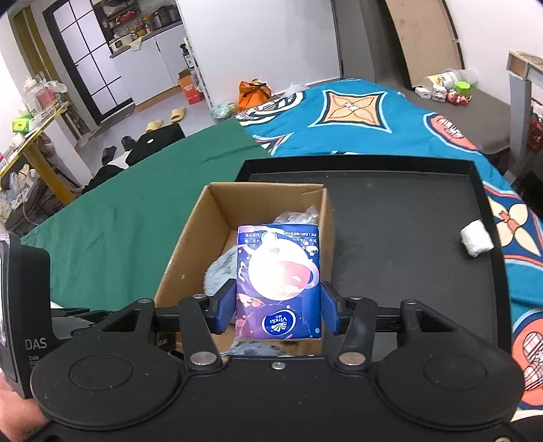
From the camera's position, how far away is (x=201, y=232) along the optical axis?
301mm

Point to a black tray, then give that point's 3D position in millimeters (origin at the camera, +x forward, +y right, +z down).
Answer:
(407,221), at (329, 183, -4)

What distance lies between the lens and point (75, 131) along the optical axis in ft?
7.090

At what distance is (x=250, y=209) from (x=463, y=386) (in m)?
0.307

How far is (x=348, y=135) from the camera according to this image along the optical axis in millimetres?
488

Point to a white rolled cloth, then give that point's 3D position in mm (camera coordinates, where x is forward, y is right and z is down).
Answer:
(477,238), at (258, 261, 18)

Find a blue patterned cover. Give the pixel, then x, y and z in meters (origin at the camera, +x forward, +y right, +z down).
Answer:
(356,112), at (0.529, 0.181, -0.258)

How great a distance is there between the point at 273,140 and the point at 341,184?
0.700 feet

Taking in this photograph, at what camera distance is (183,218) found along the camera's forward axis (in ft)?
1.455

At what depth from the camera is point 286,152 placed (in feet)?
1.626

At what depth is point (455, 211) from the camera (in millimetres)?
315

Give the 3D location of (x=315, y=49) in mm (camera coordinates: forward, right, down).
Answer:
(1363, 242, -1137)

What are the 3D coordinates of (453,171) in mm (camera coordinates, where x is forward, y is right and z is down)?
(347, 294, -89)

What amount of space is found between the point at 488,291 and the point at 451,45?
0.918m

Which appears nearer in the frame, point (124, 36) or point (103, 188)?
point (103, 188)

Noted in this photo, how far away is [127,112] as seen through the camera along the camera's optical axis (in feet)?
7.701

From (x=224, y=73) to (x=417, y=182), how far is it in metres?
1.408

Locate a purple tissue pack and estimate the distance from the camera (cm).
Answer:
(278, 282), 12.6 cm

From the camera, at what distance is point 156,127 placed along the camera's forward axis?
5.642ft

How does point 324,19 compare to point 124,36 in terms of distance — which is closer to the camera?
point 324,19

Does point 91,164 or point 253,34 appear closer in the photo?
point 253,34

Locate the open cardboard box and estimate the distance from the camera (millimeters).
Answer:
[190, 245], 278 millimeters
